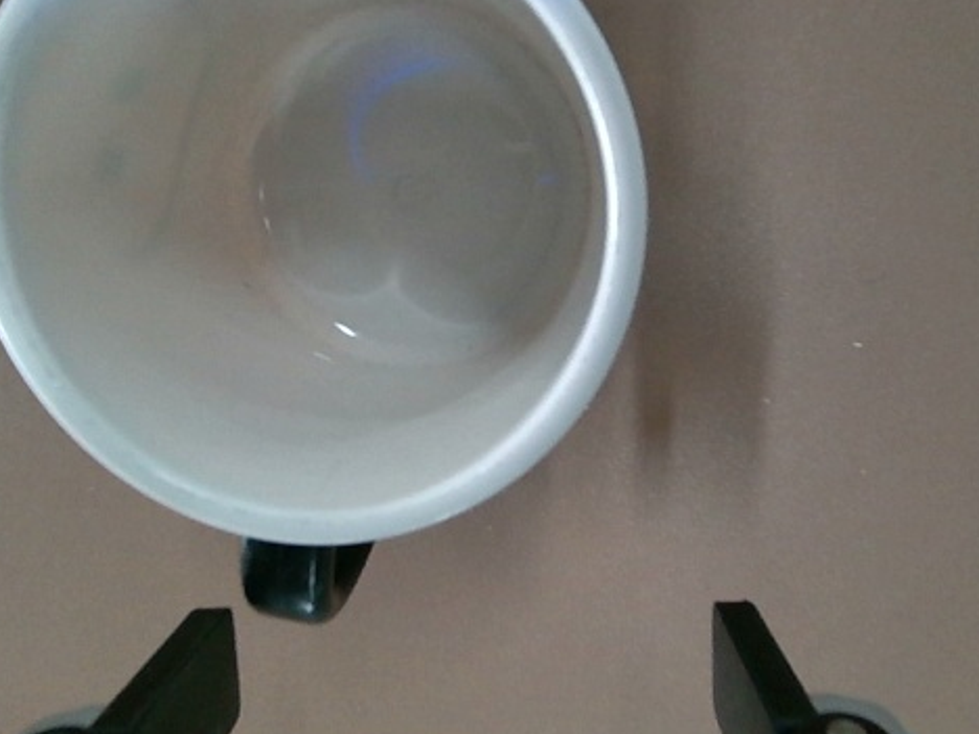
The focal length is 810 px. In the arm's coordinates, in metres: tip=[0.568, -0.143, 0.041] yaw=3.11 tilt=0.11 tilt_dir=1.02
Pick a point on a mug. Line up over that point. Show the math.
Mug: at (304, 182)
Going straight down, the gripper lands at: (495, 520)
Offset right in the image ≈ -0.044 m
Offset up in the image ≈ 0.086 m
Image right, in the arm's axes = (cos(yaw), sin(yaw)) = (cos(3.11), sin(3.11)) = (-1.000, 0.032)
Image up, in the arm's axes = (-sin(yaw), cos(yaw)) = (-0.032, -1.000)
Move = offset right * image right + offset up * image up = -0.044 * (-1.000, 0.032) + 0.086 * (-0.032, -1.000) = (0.041, -0.087) m
Goal = tip + move = (0.568, -0.143) + (0.041, -0.087) = (0.609, -0.230) m
Distance to move = sqrt(0.041^2 + (-0.087)^2) = 0.096 m
Lined up before the move (within 0.02 m)? 0.096 >= 0.02, so no
